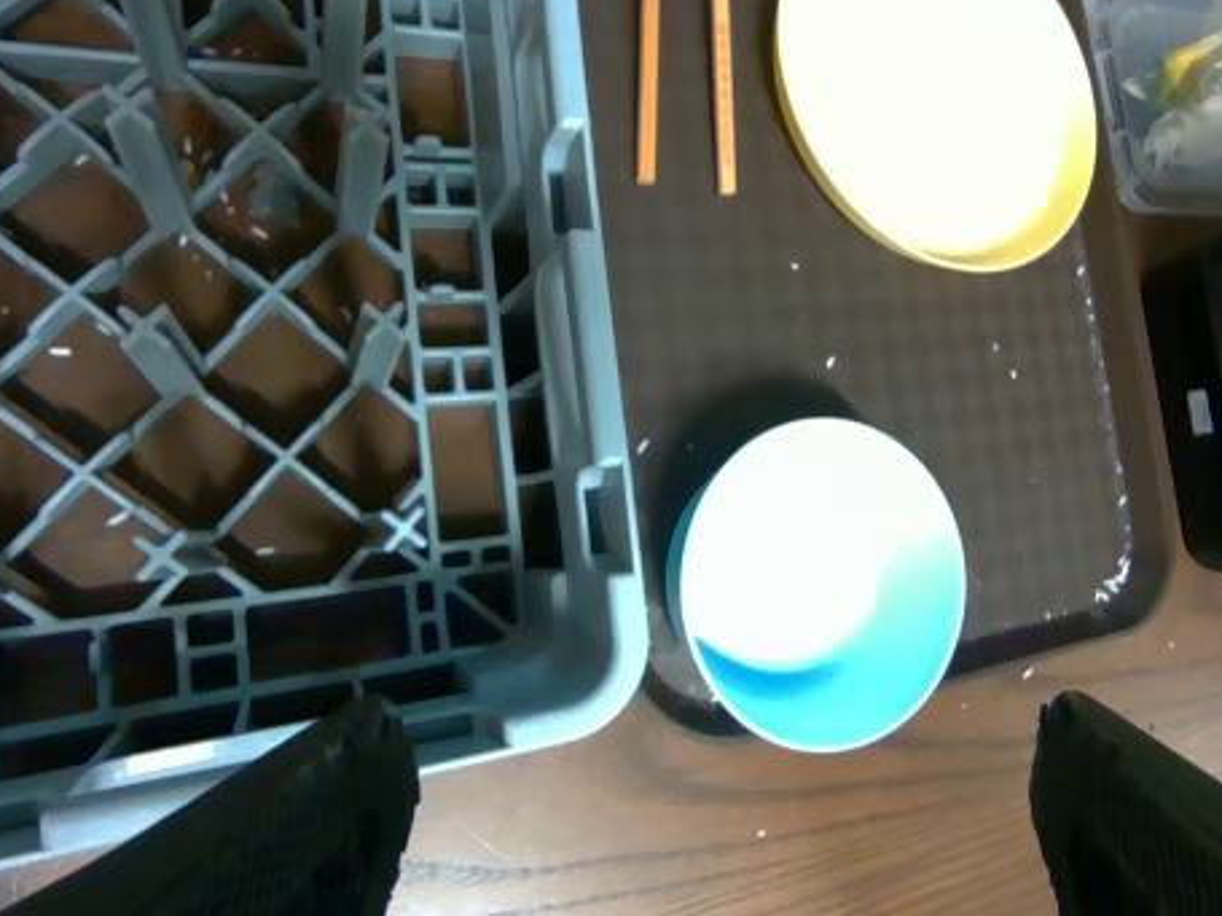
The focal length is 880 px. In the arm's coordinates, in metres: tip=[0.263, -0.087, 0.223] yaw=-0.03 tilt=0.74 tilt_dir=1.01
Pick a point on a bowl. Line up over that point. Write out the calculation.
Bowl: at (815, 554)
Going straight down, the gripper lands at: (428, 630)
Gap right in the image ≈ 0.153 m
Gap up in the image ≈ 0.029 m
Image right, in the arm's axes = (cos(yaw), sin(yaw)) = (cos(-0.03), sin(-0.03)) = (1.000, -0.030)
Image up, in the arm's axes = (-sin(yaw), cos(yaw)) = (0.030, 1.000)
Move = gap right · image right + gap up · image up = 0.153 · (1.000, -0.030) + 0.029 · (0.030, 1.000) = (0.154, 0.024) m
Goal = tip + move = (0.263, -0.087) + (0.154, 0.024) = (0.417, -0.063) m
Length of the move = √(0.154² + 0.024²) = 0.156 m
Lined up to begin with (within 0.02 m)? 0.156 ≥ 0.02, so no
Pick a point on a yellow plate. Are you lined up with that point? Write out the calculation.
Yellow plate: at (933, 84)
Going straight down, the gripper lands at: (428, 630)
Gap right in the image ≈ 0.219 m
Gap up in the image ≈ 0.256 m
Image right, in the arm's axes = (cos(yaw), sin(yaw)) = (cos(-0.03), sin(-0.03)) = (1.000, -0.030)
Image up, in the arm's axes = (-sin(yaw), cos(yaw)) = (0.030, 1.000)
Move = gap right · image right + gap up · image up = 0.219 · (1.000, -0.030) + 0.256 · (0.030, 1.000) = (0.227, 0.249) m
Goal = tip + move = (0.263, -0.087) + (0.227, 0.249) = (0.490, 0.162) m
Length of the move = √(0.227² + 0.249²) = 0.337 m
Lined up (within 0.02 m)? 0.337 ≥ 0.02, so no
